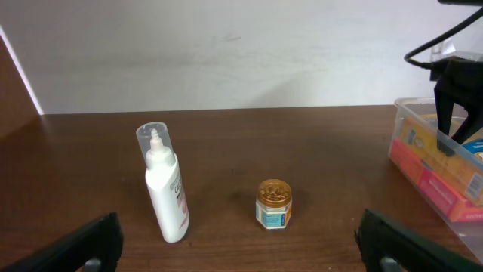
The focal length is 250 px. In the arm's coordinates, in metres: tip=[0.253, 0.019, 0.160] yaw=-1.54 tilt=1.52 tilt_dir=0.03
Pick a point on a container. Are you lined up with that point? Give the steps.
Container: pixel (443, 176)
Where the gripper would land if lowered straight down: below the image
Gap right in the image ≈ 0.246 m
Gap up in the image ≈ 0.173 m
Image right, in the arm's axes = (cos(yaw), sin(yaw)) = (cos(-1.54), sin(-1.54)) = (0.031, -1.000)
Image up, in the arm's axes = (-sin(yaw), cos(yaw)) = (1.000, 0.031)
Move = gap right × image right + gap up × image up = 0.246 × (0.031, -1.000) + 0.173 × (1.000, 0.031) = (0.181, -0.241) m
Target = tip + move = (0.253, 0.019) + (0.181, -0.241) = (0.434, -0.222) m
Length of the move = √(0.181² + (-0.241)²) = 0.301 m
Lined up (within 0.02 m)? 0.301 ≥ 0.02, so no
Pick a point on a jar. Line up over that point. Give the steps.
Jar: pixel (274, 196)
Where the gripper would land if lowered straight down: below the image
Gap right in the image ≈ 0.033 m
Gap up in the image ≈ 0.146 m
Image right, in the arm's axes = (cos(yaw), sin(yaw)) = (cos(-1.54), sin(-1.54)) = (0.031, -1.000)
Image up, in the arm's axes = (-sin(yaw), cos(yaw)) = (1.000, 0.031)
Move = gap right × image right + gap up × image up = 0.033 × (0.031, -1.000) + 0.146 × (1.000, 0.031) = (0.147, -0.028) m
Target = tip + move = (0.253, 0.019) + (0.147, -0.028) = (0.400, -0.009) m
Length of the move = √(0.147² + (-0.028)²) = 0.150 m
Lined up to begin with (within 0.02 m)? 0.150 ≥ 0.02, so no
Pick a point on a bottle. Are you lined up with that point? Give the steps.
Bottle: pixel (163, 177)
Where the gripper would land if lowered straight down: below the image
Gap right in the image ≈ -0.079 m
Gap up in the image ≈ 0.122 m
Image right, in the arm's axes = (cos(yaw), sin(yaw)) = (cos(-1.54), sin(-1.54)) = (0.031, -1.000)
Image up, in the arm's axes = (-sin(yaw), cos(yaw)) = (1.000, 0.031)
Move = gap right × image right + gap up × image up = -0.079 × (0.031, -1.000) + 0.122 × (1.000, 0.031) = (0.120, 0.083) m
Target = tip + move = (0.253, 0.019) + (0.120, 0.083) = (0.373, 0.102) m
Length of the move = √(0.120² + 0.083²) = 0.146 m
Lined up (within 0.02 m)? 0.146 ≥ 0.02, so no
